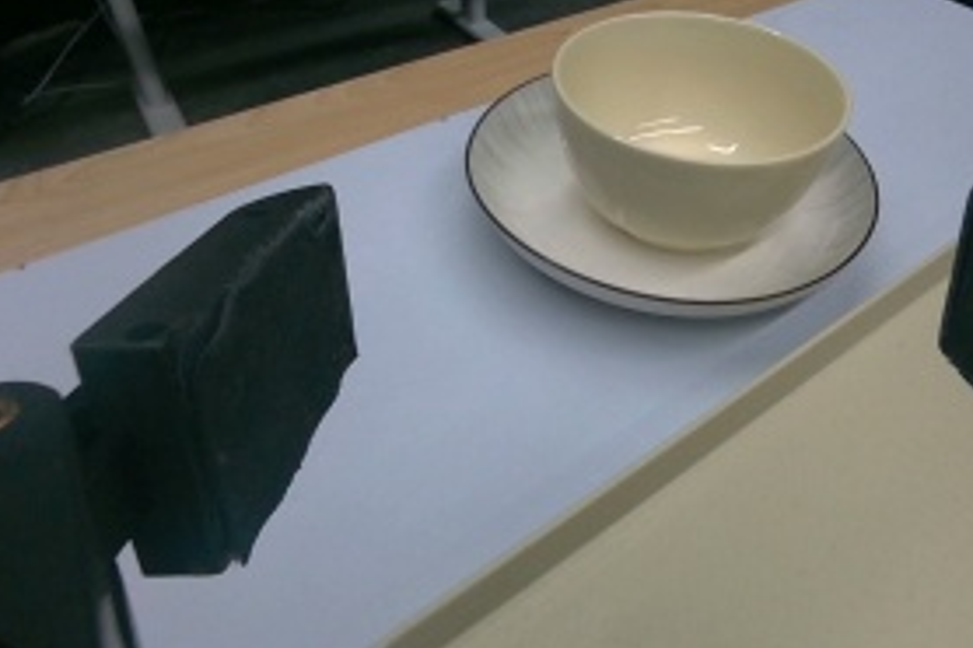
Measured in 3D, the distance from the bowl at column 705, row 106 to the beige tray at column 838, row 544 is 0.21 meters.
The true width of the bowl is 0.11 meters.
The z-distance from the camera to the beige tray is 0.24 meters.
